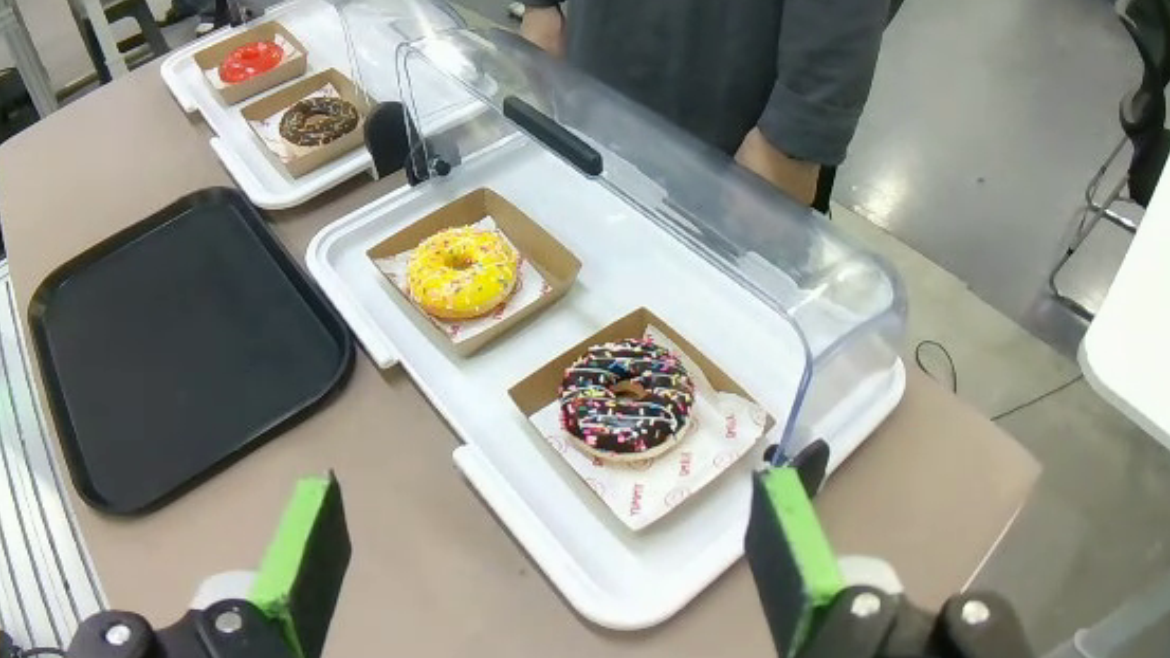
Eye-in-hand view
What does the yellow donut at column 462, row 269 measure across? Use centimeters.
My estimate is 9 cm.
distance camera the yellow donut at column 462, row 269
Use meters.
The depth is 0.62 m.
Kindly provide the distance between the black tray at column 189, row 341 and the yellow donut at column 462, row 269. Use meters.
0.26 m or so.
